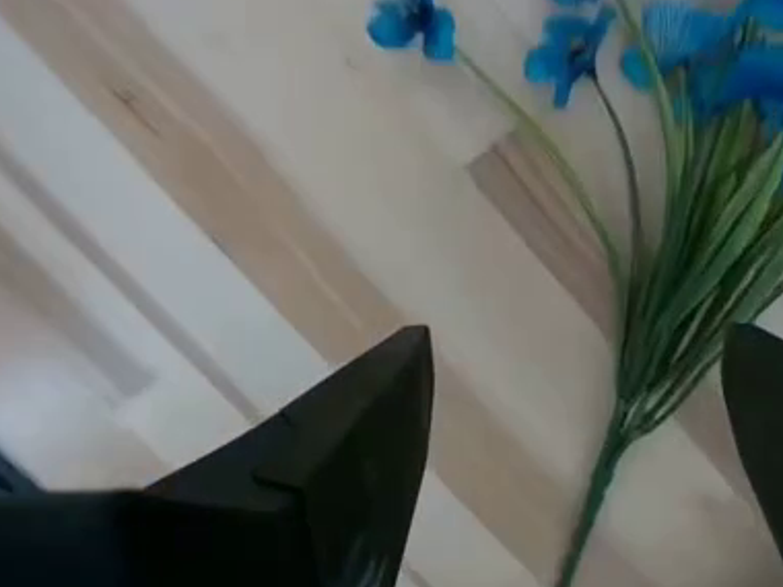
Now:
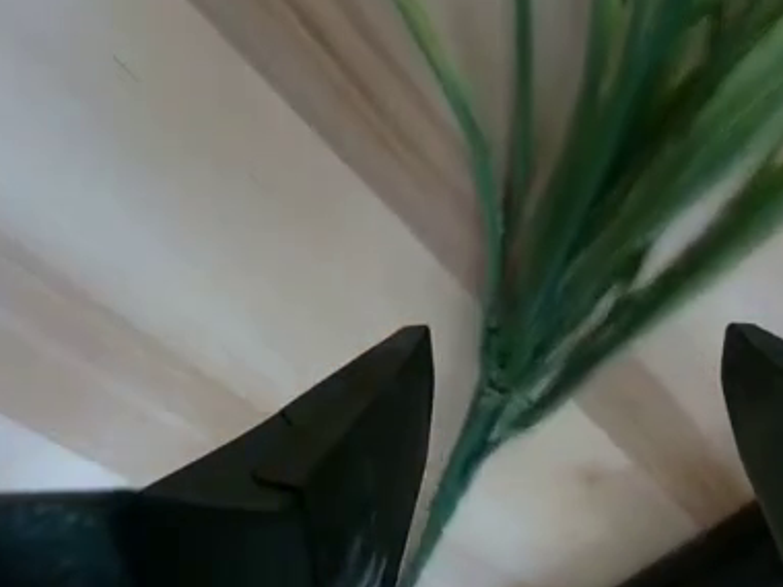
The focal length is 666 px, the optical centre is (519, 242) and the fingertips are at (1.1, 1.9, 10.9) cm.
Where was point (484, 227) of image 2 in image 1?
[618, 303]
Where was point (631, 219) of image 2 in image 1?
[688, 290]
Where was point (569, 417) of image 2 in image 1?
[682, 442]
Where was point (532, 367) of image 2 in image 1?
[644, 386]
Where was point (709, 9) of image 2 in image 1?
[712, 184]
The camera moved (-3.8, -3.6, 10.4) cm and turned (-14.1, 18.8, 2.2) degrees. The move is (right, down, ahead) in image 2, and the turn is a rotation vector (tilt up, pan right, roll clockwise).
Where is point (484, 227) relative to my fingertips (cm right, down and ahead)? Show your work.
Match in image 1: (618, 303)
Lens distortion: small
With the camera's turn undone = (618, 303) rotated by (14.1, -18.8, -2.2) degrees = (395, 137)
Disparity in y = 137 − 227 = -90 px
Pixels from centre = 137 − 242 = -105 px
Depth = (focal length × move down − pixels from centre × move ahead) ÷ disparity = (666 × (-3.6) − (-105) × 10.4) ÷ (-90) = (-2397.6 − (-1092)) ÷ (-90) = -1305.6 ÷ (-90) = 14.5 cm
Right of the camera = (x − centre x) × depth ÷ focal length = (484 − 519) × 14.5 ÷ 666 = -0.8 cm
Down from the camera = (y − centre y) × depth ÷ focal length = (227 − 242) × 14.5 ÷ 666 = -0.3 cm
From the fingertips = (right, down, depth) − fingertips = (-0.8, -0.3, 14.5) − (1.1, 1.9, 10.9) = (-1.9, -2.2, 3.6) cm
Between the fingers? no
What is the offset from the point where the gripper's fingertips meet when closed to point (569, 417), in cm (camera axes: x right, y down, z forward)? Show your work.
Match in image 1: (682, 442)
Lens distortion: small
With the camera's turn undone = (682, 442) rotated by (14.1, -18.8, -2.2) degrees = (461, 266)
Disparity in y = 266 − 417 = -151 px
Pixels from centre = 266 − 242 = 24 px
Depth = (focal length × move down − pixels from centre × move ahead) ÷ disparity = (666 × (-3.6) − 24 × 10.4) ÷ (-151) = (-2397.6 − 249.6) ÷ (-151) = -2647.2 ÷ (-151) = 17.5 cm
Right of the camera = (x − centre x) × depth ÷ focal length = (569 − 519) × 17.5 ÷ 666 = 1.3 cm
Down from the camera = (y − centre y) × depth ÷ focal length = (417 − 242) × 17.5 ÷ 666 = 4.6 cm
From the fingertips = (right, down, depth) − fingertips = (1.3, 4.6, 17.5) − (1.1, 1.9, 10.9) = (0.2, 2.7, 6.6) cm
Between the fingers? no
